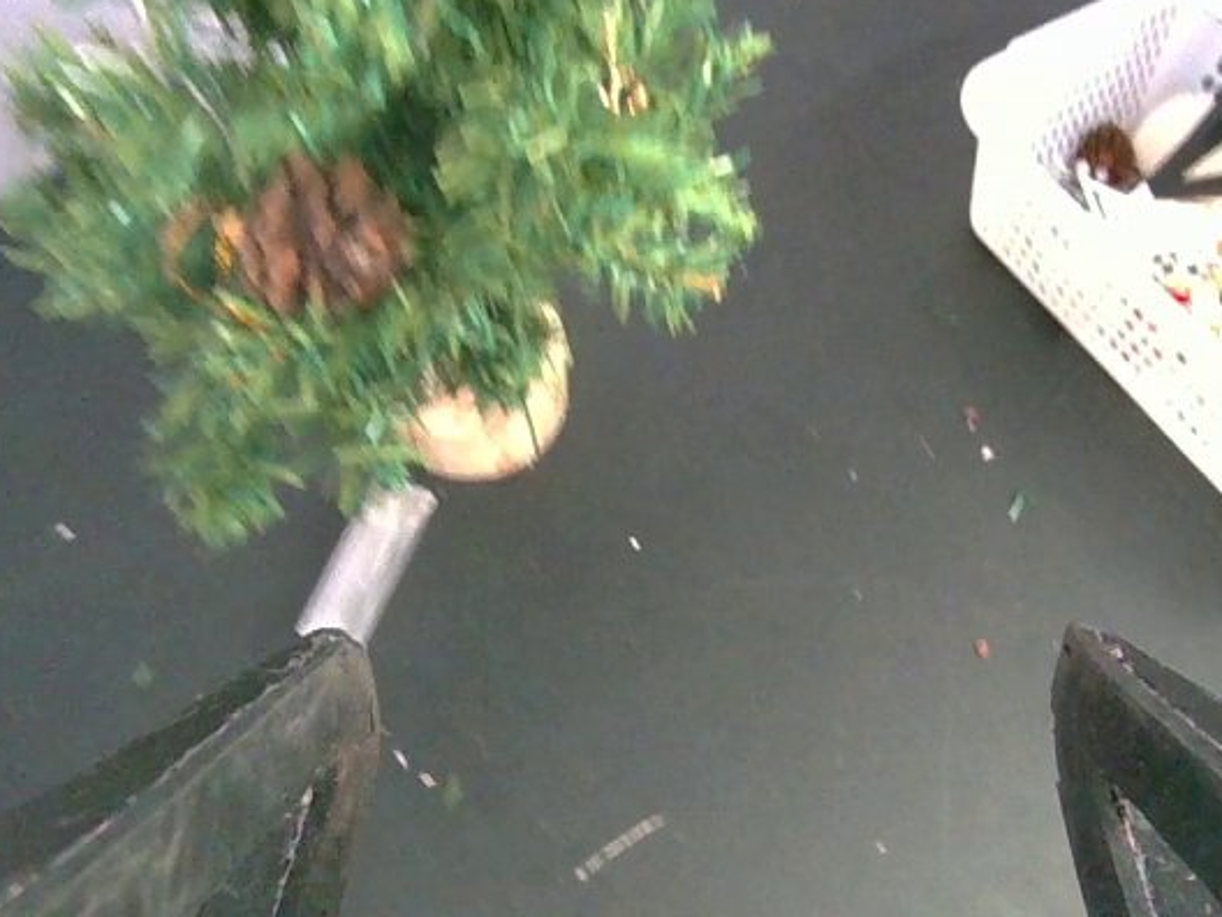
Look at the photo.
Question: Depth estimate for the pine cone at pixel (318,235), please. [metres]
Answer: Roughly 0.222 metres.

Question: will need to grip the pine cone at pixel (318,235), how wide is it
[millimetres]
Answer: That'd be about 40 millimetres.

